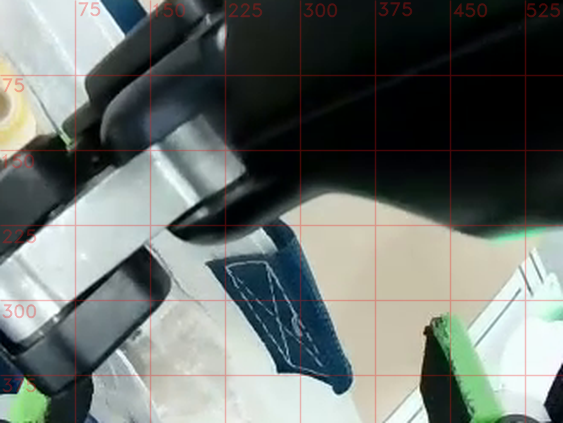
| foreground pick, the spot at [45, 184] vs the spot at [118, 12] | The spot at [45, 184] |
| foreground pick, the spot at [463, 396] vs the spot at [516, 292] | The spot at [463, 396] |
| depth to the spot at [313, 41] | 5.9 centimeters |
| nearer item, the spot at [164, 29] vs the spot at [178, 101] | The spot at [178, 101] |
